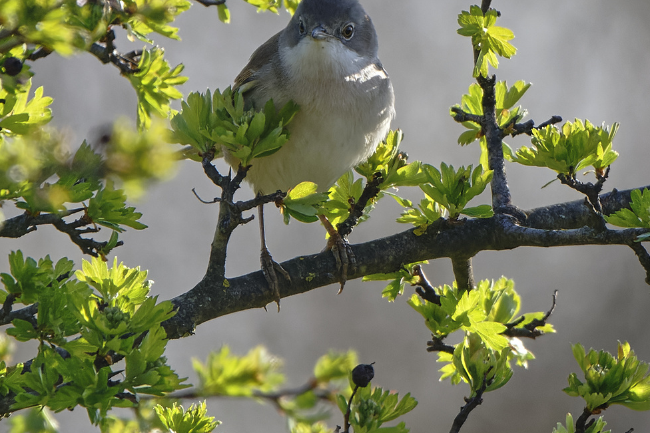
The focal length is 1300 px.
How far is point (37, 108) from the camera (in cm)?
43.0
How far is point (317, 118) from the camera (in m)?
0.564
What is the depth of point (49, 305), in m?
0.398
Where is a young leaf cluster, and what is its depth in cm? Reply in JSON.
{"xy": [231, 126], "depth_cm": 42.9}
